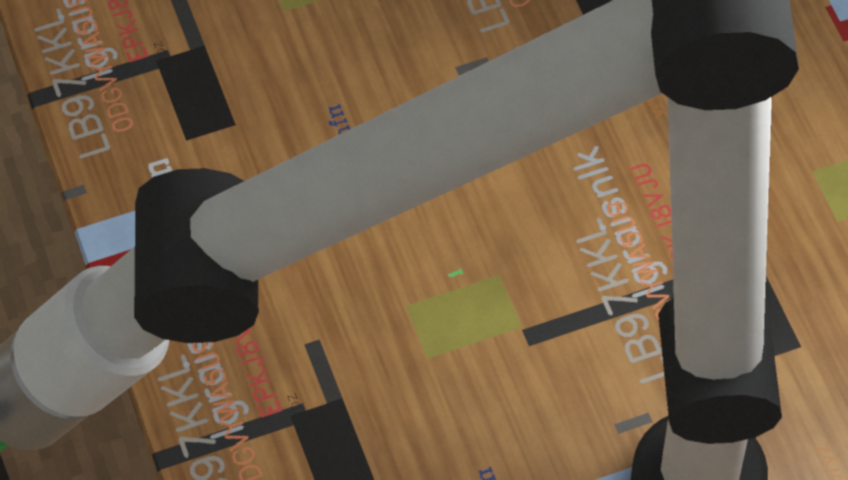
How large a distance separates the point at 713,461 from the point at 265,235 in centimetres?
33.8

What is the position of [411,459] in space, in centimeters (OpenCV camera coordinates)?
(-0.7, 12.6, 151.0)

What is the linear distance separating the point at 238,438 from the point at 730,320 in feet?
1.205

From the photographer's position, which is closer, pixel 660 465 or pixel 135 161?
pixel 660 465

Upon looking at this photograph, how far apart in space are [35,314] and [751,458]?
16.55 inches

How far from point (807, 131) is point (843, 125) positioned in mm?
23

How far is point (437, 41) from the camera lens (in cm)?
165.2

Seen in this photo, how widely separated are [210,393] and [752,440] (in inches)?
12.44

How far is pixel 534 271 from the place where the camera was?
1.570m

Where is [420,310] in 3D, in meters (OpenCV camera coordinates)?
(-0.002, 0.042, 1.558)

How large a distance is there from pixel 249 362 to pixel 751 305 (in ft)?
1.263

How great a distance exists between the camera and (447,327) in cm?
155.2

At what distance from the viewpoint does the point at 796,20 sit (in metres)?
1.656

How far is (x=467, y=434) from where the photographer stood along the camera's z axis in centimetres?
151.8

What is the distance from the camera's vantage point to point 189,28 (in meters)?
1.660

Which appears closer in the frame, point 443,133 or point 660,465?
point 443,133

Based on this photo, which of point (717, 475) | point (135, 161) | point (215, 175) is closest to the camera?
point (215, 175)

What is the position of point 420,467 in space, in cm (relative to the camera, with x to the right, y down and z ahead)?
(-0.2, 13.1, 150.8)

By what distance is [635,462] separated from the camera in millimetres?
1472

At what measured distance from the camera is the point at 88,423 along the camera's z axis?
2.426 m

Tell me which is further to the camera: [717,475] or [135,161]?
[135,161]

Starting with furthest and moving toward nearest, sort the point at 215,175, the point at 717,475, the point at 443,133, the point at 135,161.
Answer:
the point at 135,161 > the point at 717,475 > the point at 215,175 > the point at 443,133

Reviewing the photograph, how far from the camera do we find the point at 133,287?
4.070 feet
